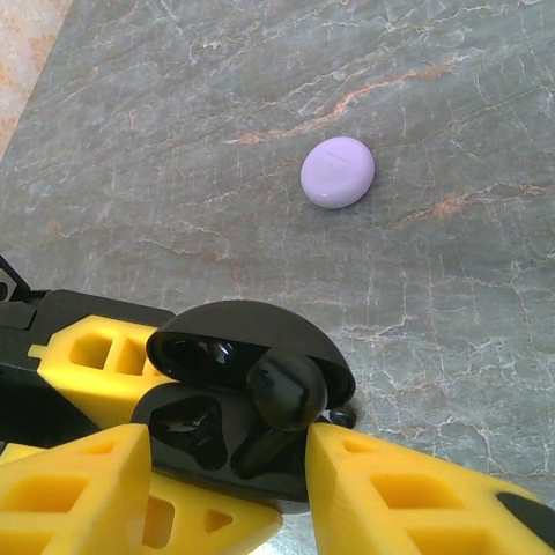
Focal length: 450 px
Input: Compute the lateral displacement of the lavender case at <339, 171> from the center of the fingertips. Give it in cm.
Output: 7.3 cm right
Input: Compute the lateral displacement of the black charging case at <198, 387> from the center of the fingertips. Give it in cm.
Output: 0.7 cm left
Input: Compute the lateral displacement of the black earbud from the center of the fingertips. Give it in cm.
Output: 1.1 cm right
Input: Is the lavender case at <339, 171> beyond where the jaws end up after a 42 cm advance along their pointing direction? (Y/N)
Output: N
